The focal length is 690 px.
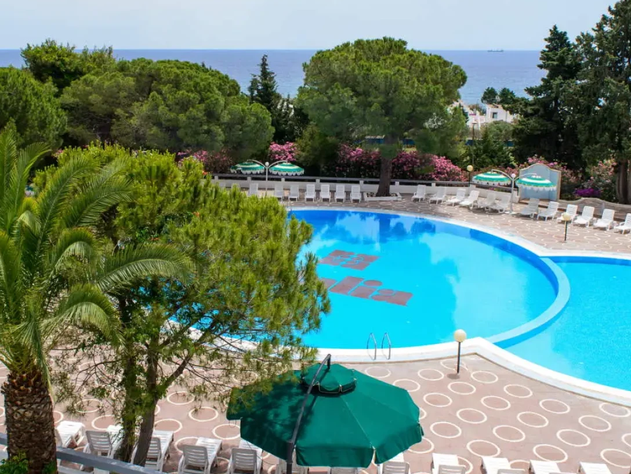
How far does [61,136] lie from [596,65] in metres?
22.7

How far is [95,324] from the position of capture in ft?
22.1

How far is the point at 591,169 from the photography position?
30.3 metres

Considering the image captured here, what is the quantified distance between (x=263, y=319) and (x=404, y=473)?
2.86m

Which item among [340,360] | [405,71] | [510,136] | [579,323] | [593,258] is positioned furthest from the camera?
[510,136]

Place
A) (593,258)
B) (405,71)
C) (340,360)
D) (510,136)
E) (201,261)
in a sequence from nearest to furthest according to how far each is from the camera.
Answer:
(201,261) < (340,360) < (593,258) < (405,71) < (510,136)

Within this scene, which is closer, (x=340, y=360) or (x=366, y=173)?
(x=340, y=360)

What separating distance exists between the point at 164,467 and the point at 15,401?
257 cm

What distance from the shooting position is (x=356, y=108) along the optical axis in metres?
27.7

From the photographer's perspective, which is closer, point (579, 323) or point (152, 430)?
point (152, 430)

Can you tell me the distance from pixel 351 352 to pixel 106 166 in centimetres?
702

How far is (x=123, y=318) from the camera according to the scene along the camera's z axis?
27.8 ft

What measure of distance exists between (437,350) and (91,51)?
108ft

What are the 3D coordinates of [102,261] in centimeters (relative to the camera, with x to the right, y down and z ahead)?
(-232, 27, 754)

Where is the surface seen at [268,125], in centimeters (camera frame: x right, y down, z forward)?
(-205, -485, 3025)

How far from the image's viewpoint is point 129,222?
846 cm

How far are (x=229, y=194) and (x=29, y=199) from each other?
244cm

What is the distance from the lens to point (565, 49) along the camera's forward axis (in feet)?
109

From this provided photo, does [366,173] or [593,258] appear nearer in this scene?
[593,258]

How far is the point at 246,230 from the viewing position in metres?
8.15

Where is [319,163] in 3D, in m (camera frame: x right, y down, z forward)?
(0.21, -3.43, 32.51)

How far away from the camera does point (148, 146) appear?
2844 centimetres

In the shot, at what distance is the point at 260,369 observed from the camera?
26.8ft
